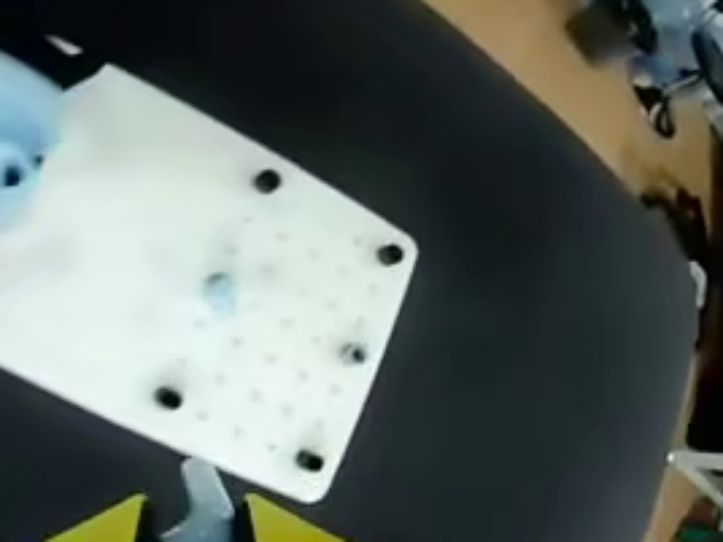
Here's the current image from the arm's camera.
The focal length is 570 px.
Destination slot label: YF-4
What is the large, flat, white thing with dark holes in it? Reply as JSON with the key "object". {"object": "white board"}
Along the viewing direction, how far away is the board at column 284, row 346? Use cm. 28.5 cm
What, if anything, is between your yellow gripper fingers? a pale grey-blue piece
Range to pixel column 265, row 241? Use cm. 28.8 cm
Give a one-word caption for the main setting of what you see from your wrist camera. Tabletop
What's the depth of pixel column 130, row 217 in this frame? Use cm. 25.3 cm
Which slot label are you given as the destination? YF-4
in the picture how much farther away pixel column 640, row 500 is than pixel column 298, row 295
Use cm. 15.7 cm
